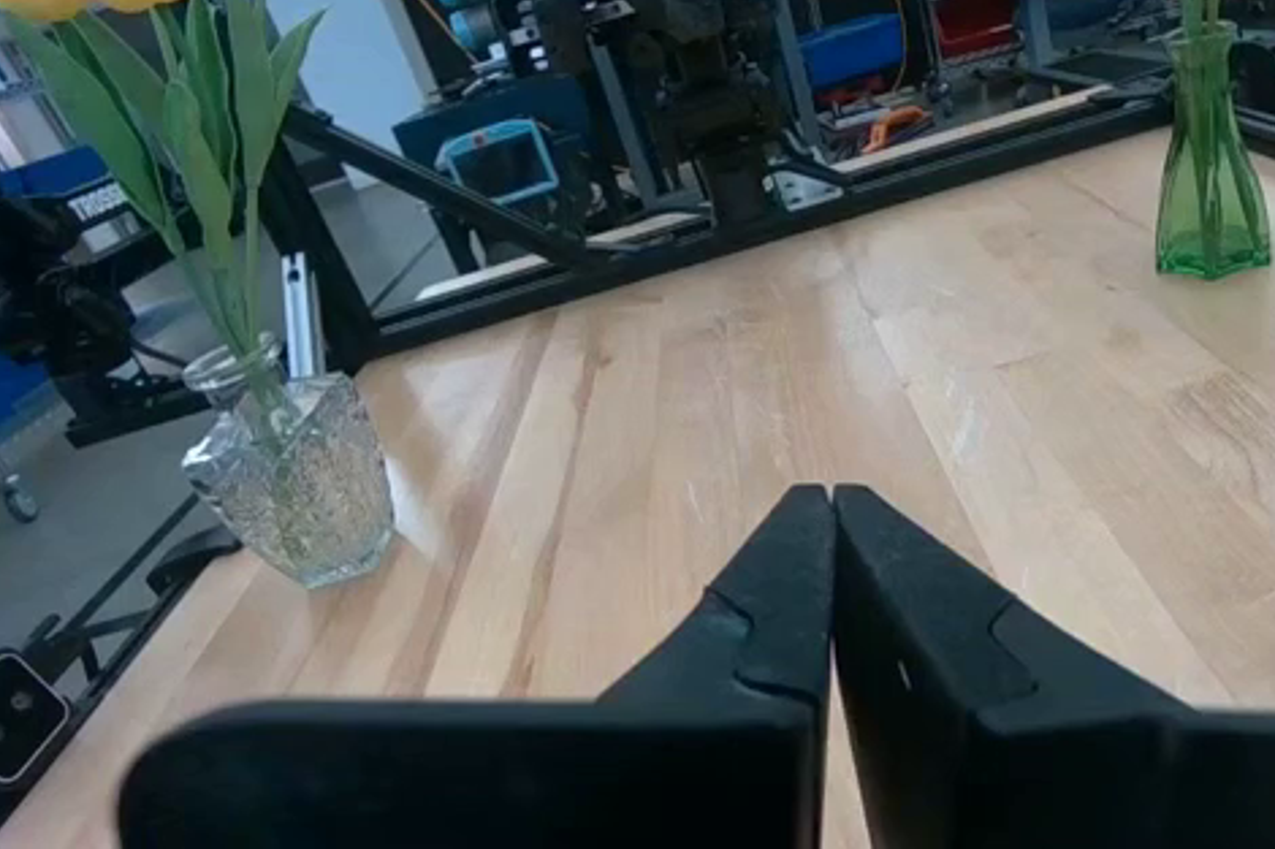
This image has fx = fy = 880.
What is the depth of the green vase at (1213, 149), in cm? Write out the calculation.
Physical size ≈ 12.8 cm
Edge pixels: (1213, 28), (1213, 278)
Size in the image = 278 − 28 = 250 px
Distance from the camera = focal length × physical size / size in the image = 880 × 12.8 / 250 = 45.1 cm
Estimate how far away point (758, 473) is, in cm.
43.3
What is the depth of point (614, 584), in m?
0.388
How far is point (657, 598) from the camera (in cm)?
37.1
